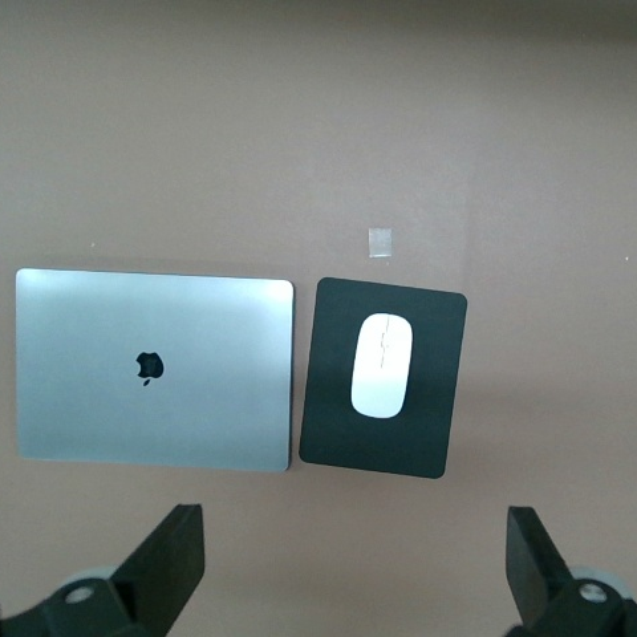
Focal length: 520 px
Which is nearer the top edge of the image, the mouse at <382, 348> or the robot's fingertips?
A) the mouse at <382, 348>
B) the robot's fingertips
A
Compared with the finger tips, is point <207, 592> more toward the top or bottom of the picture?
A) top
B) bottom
B
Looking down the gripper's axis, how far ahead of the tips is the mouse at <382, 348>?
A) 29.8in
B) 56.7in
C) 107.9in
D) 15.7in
D
